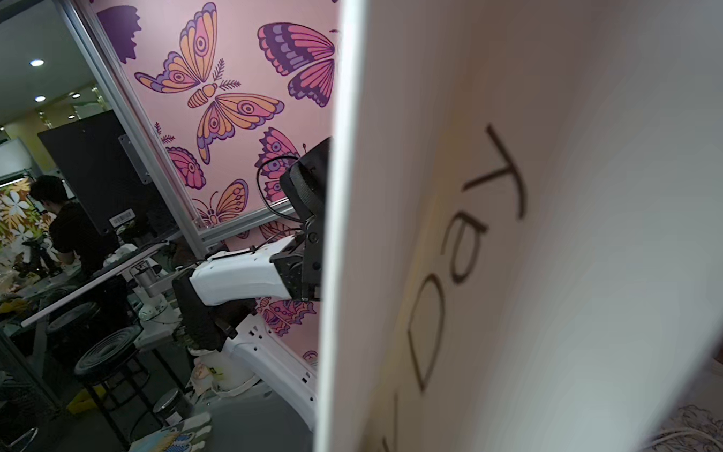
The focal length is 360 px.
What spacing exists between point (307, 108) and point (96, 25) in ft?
1.325

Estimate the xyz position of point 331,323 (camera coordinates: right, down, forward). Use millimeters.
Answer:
(-4, 13, 54)

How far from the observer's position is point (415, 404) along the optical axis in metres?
0.062

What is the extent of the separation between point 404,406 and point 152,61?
0.803m

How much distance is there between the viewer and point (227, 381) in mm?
922

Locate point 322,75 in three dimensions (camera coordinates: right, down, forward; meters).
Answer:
(-0.075, -0.270, 0.689)

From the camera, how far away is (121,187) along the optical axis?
829mm

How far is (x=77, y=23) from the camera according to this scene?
2.094 ft

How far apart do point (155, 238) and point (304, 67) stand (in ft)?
1.809

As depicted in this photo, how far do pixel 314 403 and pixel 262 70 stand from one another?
1.831 ft

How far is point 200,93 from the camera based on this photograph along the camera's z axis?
0.701 meters

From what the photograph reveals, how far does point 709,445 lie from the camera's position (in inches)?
18.79

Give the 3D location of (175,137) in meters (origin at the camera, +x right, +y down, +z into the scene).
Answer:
(-0.376, -0.168, 0.729)

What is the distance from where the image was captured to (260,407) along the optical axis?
848 millimetres

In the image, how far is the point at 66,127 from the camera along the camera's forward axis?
2.456 ft

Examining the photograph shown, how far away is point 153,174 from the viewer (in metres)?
0.734

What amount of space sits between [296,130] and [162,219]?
0.435m

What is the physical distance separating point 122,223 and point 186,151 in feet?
0.834

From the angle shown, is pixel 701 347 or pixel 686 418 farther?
pixel 686 418
